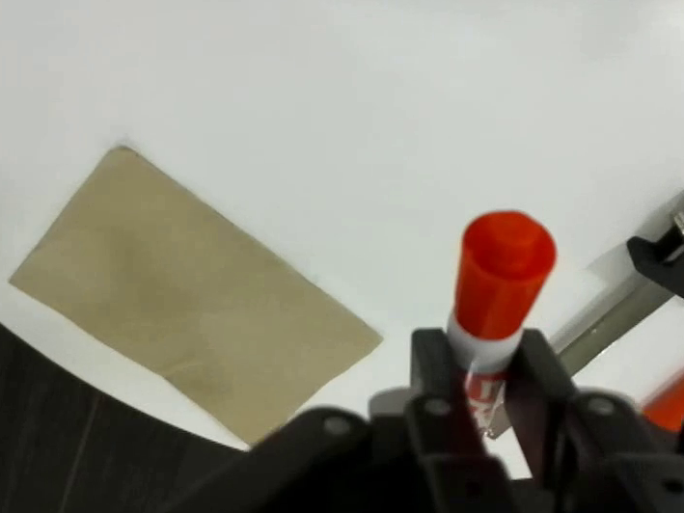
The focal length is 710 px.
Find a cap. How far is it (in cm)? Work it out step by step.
Location: (506, 240)
Endpoints: (461, 255), (537, 295)
Apparent size = √((537 − 461)² + (295 − 255)²) = 86 px
Real size ≈ 1.6 cm
Distance = focal length × real size ÷ apparent size = 710 × 1.6 ÷ 86 = 13.2 cm
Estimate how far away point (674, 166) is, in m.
0.309
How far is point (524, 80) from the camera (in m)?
0.286
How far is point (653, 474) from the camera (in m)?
0.100
